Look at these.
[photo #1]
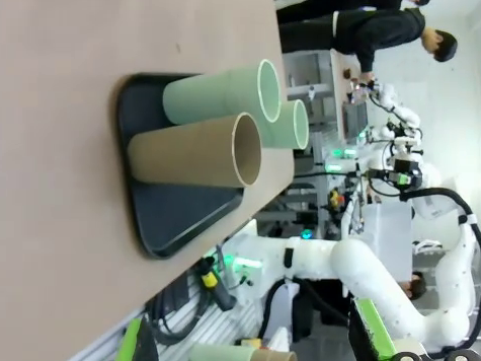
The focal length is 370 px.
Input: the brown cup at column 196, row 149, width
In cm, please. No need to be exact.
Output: 7cm.
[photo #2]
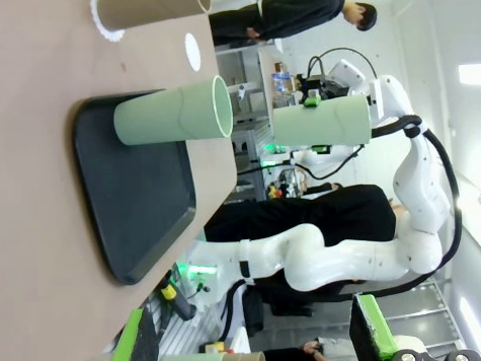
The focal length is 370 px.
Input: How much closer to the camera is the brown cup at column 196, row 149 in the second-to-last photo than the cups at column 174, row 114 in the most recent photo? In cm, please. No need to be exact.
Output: 7cm.
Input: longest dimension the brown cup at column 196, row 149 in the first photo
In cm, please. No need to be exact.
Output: 17cm.
